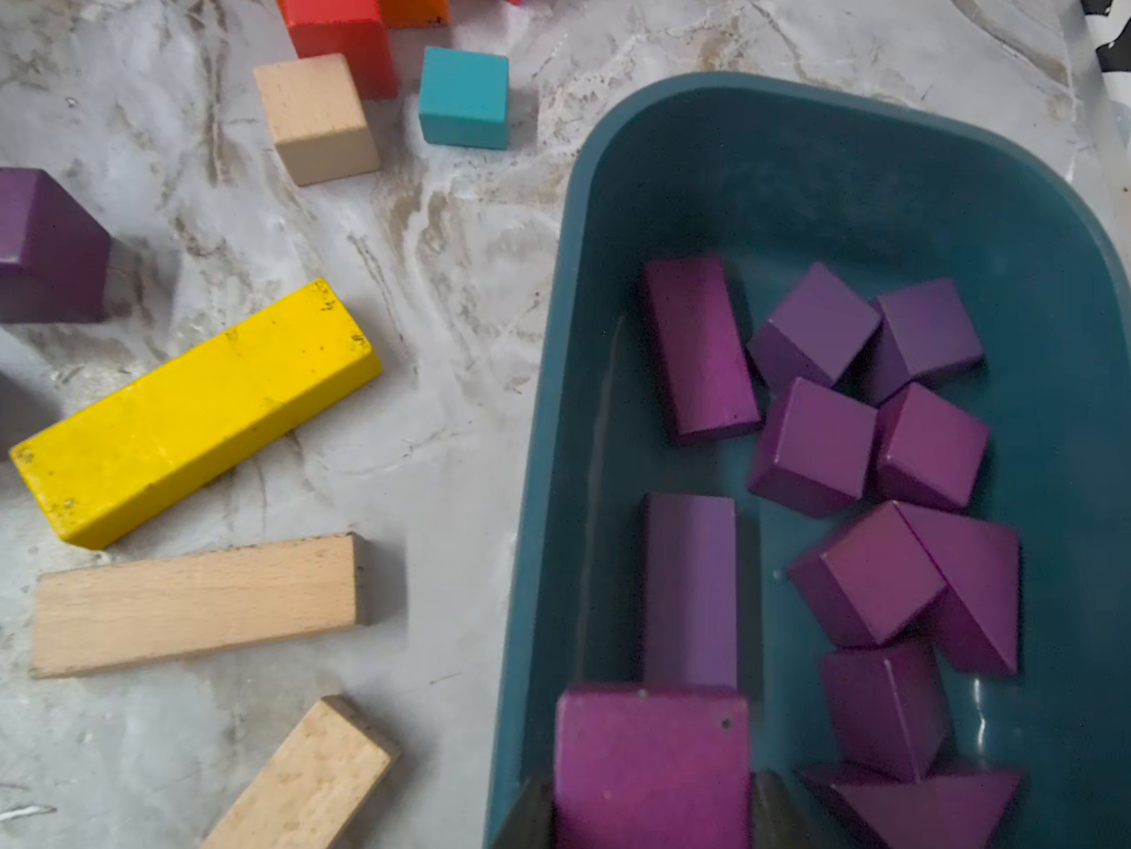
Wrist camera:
Of the yellow block at (145, 447) and the teal cube at (466, 78), the one sitting further away is the teal cube.
The breadth of the teal cube at (466, 78) is about 0.029 m.
